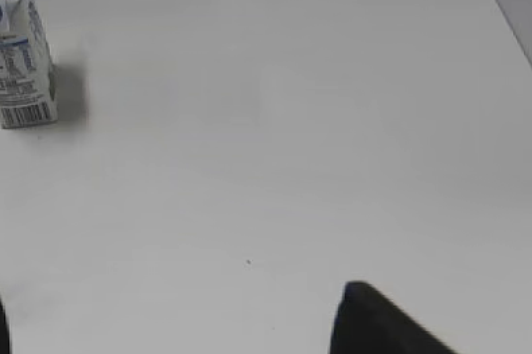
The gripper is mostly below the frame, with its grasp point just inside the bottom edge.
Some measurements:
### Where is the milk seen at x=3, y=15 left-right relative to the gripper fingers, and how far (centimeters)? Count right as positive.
-9.3

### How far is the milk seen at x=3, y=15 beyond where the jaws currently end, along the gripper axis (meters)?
0.295

